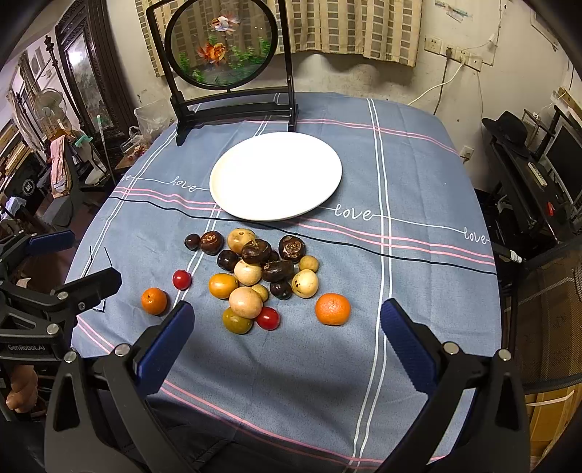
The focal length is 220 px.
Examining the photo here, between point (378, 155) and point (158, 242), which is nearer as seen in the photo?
point (158, 242)

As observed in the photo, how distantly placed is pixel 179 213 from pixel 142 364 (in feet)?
1.324

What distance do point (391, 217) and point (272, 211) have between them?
209 millimetres

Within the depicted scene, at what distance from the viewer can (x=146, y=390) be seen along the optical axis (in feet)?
0.182

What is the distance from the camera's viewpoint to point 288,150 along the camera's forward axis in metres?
0.474

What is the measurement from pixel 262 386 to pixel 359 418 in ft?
0.443

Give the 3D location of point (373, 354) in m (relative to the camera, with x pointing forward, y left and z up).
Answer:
(0.249, -0.110, -0.153)

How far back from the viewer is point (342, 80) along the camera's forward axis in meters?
0.941

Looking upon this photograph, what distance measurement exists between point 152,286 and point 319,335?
0.291m

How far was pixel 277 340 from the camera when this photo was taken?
27.7 cm

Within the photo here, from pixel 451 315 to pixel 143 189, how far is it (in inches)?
27.20

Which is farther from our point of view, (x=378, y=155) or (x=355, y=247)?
(x=378, y=155)

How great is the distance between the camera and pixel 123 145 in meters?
1.117

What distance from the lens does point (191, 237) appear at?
0.359 m

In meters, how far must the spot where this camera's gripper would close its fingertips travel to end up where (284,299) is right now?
0.183

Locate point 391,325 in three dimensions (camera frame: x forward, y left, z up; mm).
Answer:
(97, -51, -44)

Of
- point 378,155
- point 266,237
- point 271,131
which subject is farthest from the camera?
point 271,131

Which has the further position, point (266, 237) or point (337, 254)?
point (266, 237)

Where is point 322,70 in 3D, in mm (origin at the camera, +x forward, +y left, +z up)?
(909, -175, 866)

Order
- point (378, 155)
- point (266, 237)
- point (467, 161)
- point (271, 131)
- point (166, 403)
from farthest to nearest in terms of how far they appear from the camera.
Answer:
point (467, 161) > point (271, 131) > point (378, 155) > point (266, 237) > point (166, 403)

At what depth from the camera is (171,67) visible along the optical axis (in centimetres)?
41.6

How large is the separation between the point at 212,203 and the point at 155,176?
0.230 m

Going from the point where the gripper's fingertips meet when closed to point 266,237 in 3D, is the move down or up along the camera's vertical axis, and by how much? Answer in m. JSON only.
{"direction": "up", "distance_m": 0.038}

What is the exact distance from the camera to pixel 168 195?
445 mm

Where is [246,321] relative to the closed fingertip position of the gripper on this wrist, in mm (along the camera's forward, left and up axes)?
(144, 56, -72)

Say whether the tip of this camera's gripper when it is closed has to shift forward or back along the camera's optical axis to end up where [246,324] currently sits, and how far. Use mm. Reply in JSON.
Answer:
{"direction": "forward", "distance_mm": 143}

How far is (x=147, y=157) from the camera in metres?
0.543
